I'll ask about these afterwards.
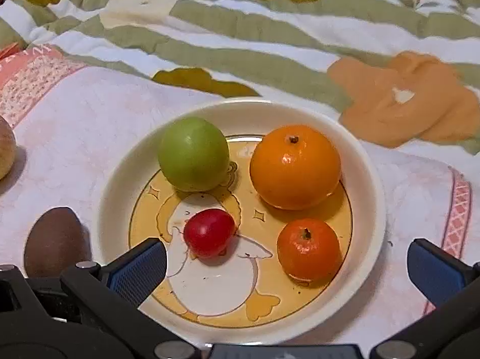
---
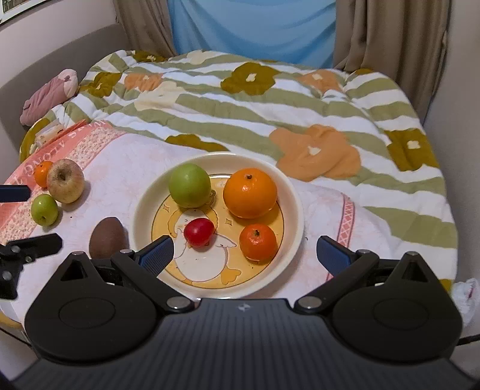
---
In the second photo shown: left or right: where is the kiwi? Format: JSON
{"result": "left"}
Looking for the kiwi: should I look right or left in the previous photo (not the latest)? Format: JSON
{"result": "left"}
